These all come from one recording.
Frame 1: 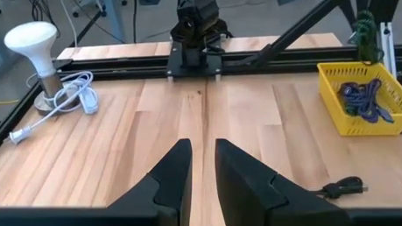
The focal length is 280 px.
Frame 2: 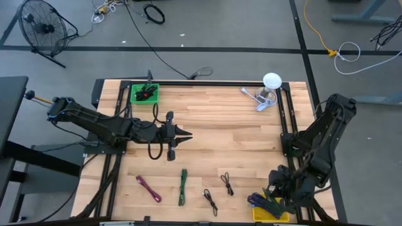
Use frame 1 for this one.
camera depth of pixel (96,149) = 49.4 cm
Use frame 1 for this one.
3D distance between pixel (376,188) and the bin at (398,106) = 15.8 cm
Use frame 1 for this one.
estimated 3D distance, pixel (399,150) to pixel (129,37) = 235.9 cm
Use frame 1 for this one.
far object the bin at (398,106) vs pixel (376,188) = The bin at (398,106)
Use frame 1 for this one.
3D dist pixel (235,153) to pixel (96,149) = 45.2 cm
